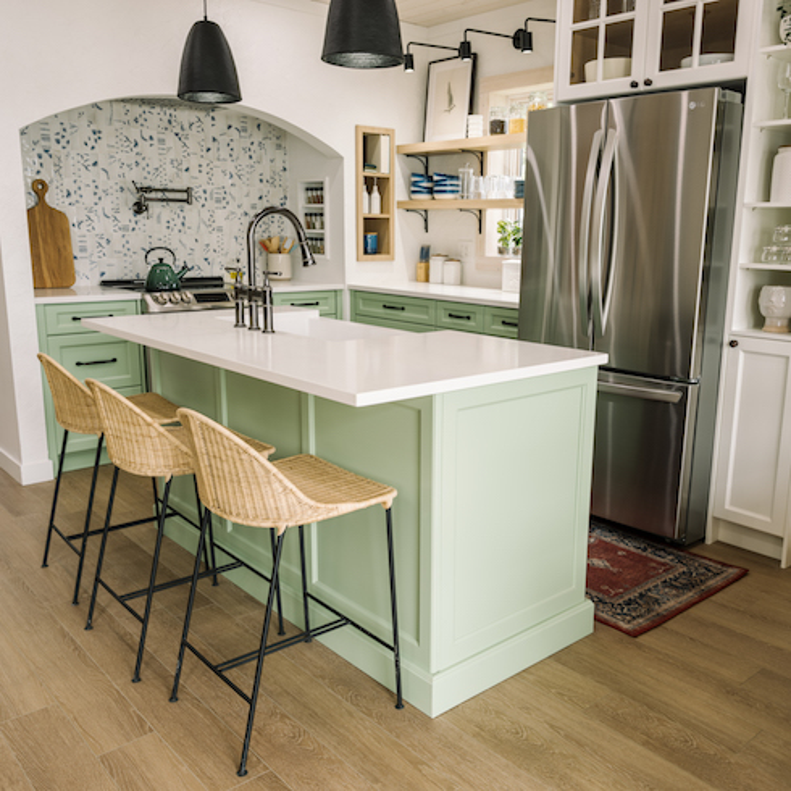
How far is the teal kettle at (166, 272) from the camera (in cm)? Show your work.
Endpoints: (149, 269), (190, 269)
Actual span ≈ 24.4 cm
Apparent span = 190 − 149 = 41 px
Focal length ≈ 780 px
Distance = focal length × actual span / apparent span = 780 × 24.4 / 41 = 464.2 cm
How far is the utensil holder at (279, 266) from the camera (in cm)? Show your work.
Endpoints: (279, 253), (279, 280)
Actual span ≈ 19.8 cm
Apparent span = 280 − 253 = 27 px
Distance = focal length × actual span / apparent span = 780 × 19.8 / 27 = 572.0 cm
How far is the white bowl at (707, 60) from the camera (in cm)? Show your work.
Endpoints: (680, 62), (734, 55)
Actual span ≈ 21.8 cm
Apparent span = √((734 − 680)² + (62 − 55)²) = 54 px
Distance = focal length × actual span / apparent span = 780 × 21.8 / 54 = 314.9 cm
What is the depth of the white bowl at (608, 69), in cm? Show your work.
Endpoints: (584, 71), (631, 66)
Actual span ≈ 21.0 cm
Apparent span = √((631 − 584)² + (71 − 66)²) = 47 px
Distance = focal length × actual span / apparent span = 780 × 21.0 / 47 = 348.5 cm
